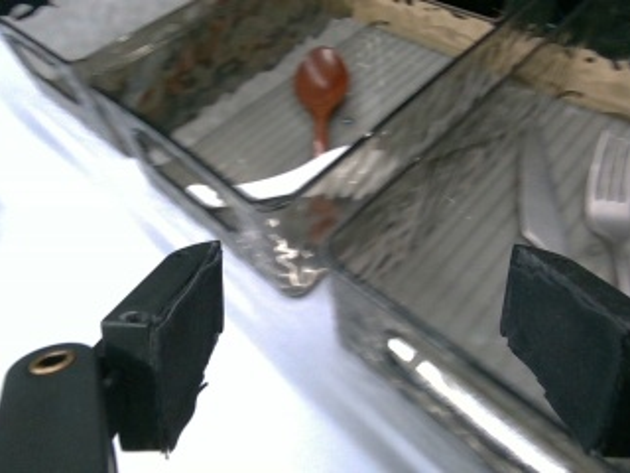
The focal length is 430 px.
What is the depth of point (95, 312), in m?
0.235
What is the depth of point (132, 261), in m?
0.253
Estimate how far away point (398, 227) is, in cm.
20.3
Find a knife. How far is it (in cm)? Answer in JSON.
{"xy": [542, 227], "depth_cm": 23.8}
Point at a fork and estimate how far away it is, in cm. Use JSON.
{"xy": [611, 176], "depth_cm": 25.7}
